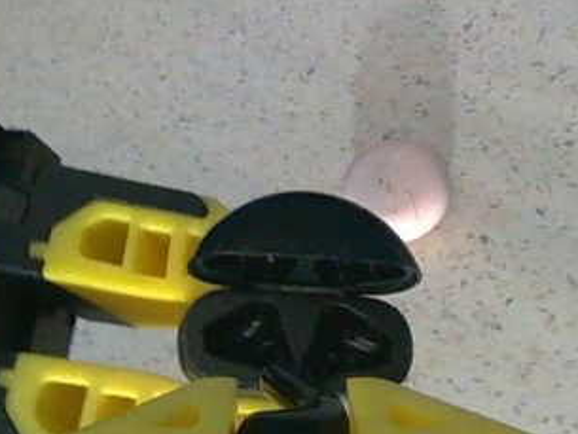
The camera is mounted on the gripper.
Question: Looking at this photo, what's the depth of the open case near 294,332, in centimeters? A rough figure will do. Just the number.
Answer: 15

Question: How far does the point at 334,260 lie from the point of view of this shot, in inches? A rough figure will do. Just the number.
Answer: 6

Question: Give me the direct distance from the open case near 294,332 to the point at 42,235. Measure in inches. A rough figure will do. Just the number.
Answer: 2

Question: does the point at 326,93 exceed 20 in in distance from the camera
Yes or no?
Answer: no

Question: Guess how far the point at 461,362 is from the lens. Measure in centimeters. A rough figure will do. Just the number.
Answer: 31

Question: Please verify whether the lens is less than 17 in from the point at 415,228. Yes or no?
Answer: yes

